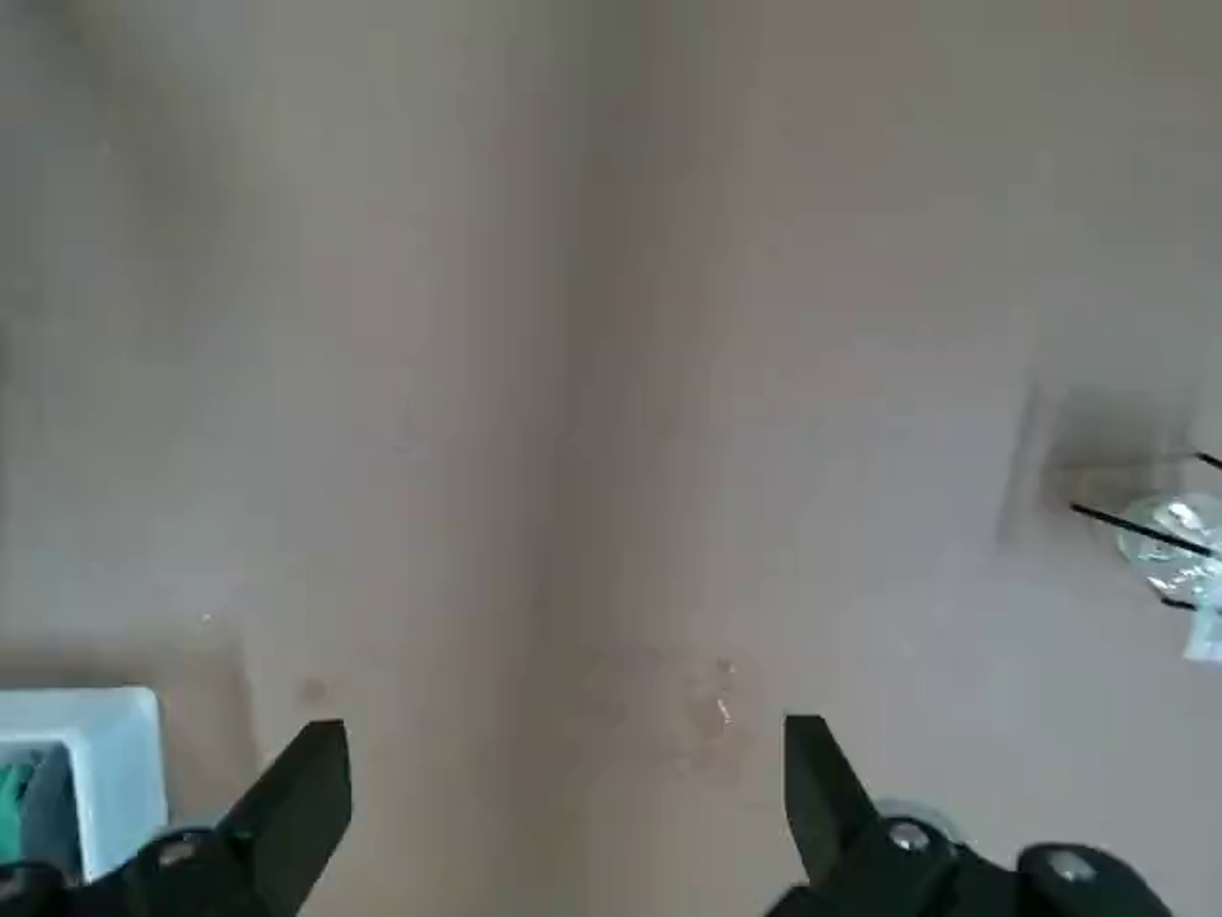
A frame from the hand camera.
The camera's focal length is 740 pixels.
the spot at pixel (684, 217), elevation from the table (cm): 0.0
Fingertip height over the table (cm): 41.1
